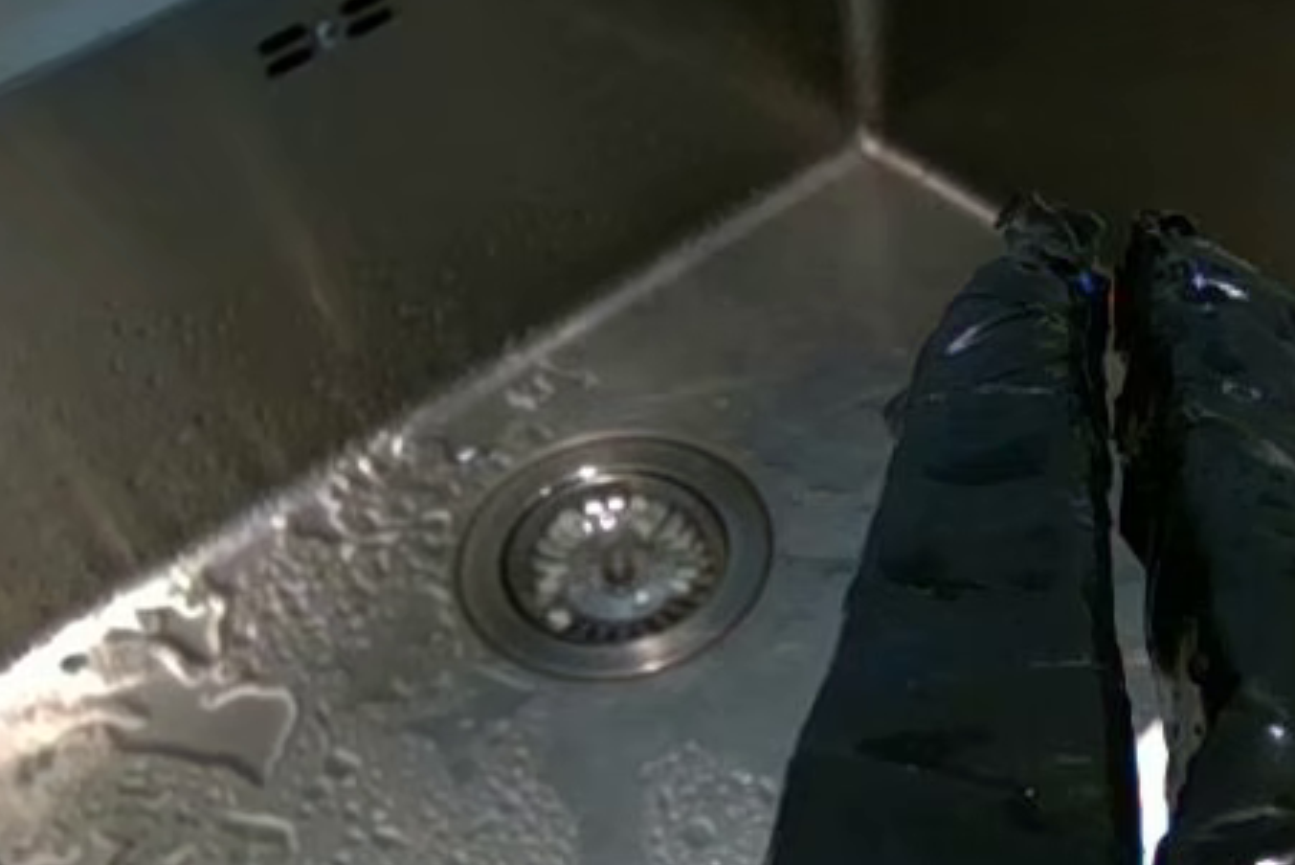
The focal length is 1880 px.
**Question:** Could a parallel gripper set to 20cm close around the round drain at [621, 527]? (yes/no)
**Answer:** yes

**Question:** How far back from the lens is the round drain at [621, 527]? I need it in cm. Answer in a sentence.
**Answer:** It's 68.1cm away.

